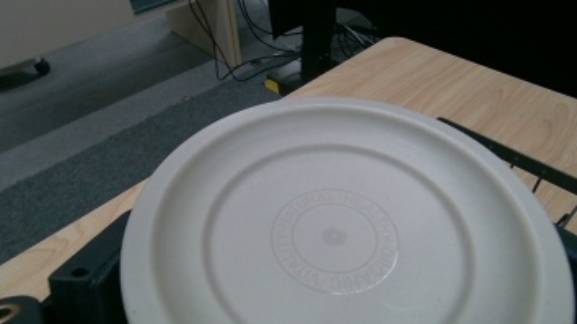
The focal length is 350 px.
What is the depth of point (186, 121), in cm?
135.8
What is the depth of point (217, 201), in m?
0.079
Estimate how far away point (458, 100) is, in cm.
40.5
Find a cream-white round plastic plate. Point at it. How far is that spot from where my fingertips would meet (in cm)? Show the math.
Where the fingertips would meet: at (315, 215), depth: about 11.2 cm
Cream-white round plastic plate: at (344, 261), depth: about 7.3 cm
Forward = object depth - fingertip depth = 7.3 - 11.2 = -3.9 cm
Right of the fingertips: about 0.2 cm
Down from the fingertips: about 0.7 cm
Straight-line distance = sqrt(forward^2 + right^2 + down^2) = sqrt((-3.9)^2 + 0.2^2 + 0.7^2) = 4.0 cm
